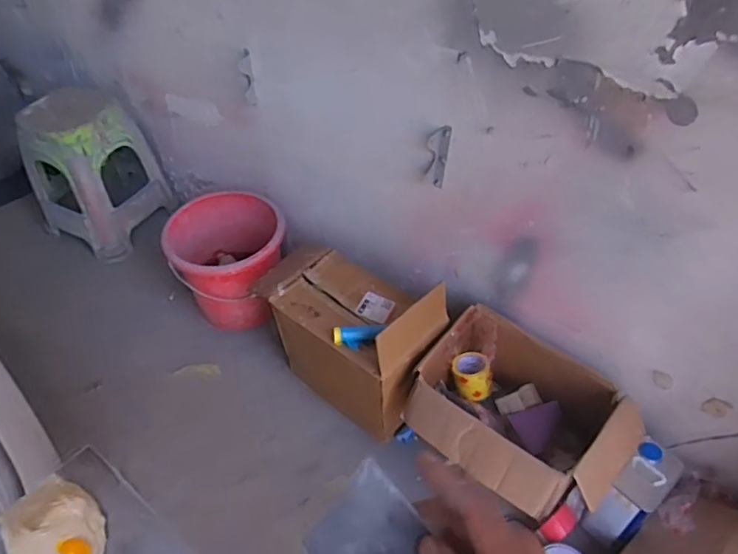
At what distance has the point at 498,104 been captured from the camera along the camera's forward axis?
1194mm

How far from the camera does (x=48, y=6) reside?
228.2cm

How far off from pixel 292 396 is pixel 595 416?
2.917ft

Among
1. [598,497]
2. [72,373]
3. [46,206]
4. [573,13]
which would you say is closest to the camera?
[573,13]

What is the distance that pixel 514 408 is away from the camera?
1476mm

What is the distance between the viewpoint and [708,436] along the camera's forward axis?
51.23 inches

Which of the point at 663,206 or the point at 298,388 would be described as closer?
the point at 663,206

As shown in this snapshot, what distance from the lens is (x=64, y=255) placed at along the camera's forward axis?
227.3cm

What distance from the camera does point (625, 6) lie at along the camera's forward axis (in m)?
0.946

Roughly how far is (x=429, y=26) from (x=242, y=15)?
2.149ft

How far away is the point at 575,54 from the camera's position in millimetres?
1040

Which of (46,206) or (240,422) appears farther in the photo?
(46,206)

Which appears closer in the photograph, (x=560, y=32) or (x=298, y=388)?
(x=560, y=32)

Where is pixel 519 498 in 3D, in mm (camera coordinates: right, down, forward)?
(329, 485, 1227)

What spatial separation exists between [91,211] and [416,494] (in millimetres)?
1524

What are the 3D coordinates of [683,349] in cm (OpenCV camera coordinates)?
(68.7, 15.8, 122.8)

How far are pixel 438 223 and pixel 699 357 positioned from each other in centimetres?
67.8

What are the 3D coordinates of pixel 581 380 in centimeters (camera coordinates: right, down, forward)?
(51.7, 25.2, 136.2)

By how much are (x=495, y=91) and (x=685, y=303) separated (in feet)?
1.958

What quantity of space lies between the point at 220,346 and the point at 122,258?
0.692 m

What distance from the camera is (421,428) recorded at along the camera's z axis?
52.96 inches

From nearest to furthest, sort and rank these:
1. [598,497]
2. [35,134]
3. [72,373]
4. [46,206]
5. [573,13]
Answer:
1. [573,13]
2. [598,497]
3. [72,373]
4. [35,134]
5. [46,206]

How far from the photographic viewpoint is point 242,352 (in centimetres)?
183.5
